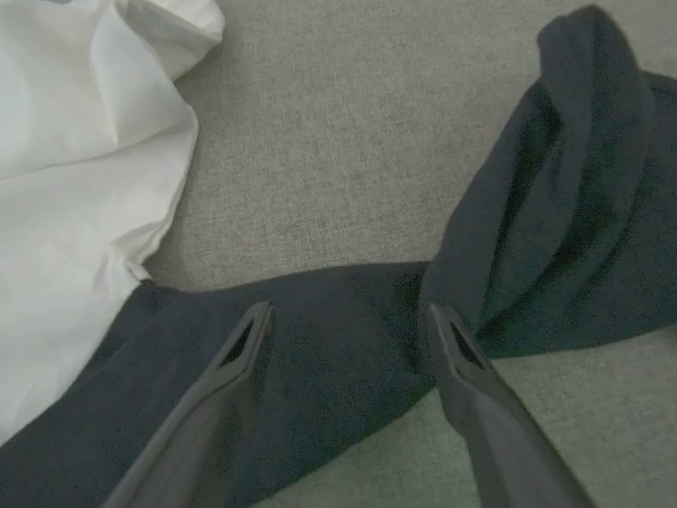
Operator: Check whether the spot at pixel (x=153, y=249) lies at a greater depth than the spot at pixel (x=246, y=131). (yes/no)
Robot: no
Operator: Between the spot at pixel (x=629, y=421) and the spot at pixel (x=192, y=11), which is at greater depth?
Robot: spot at pixel (x=192, y=11)
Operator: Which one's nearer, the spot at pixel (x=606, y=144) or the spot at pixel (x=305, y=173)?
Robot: spot at pixel (x=606, y=144)
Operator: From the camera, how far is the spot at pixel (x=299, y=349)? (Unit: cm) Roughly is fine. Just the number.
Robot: 12
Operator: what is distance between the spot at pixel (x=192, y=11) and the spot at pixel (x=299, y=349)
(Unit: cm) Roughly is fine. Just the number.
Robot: 18
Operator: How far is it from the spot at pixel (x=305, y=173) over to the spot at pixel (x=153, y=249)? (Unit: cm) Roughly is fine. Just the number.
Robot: 6
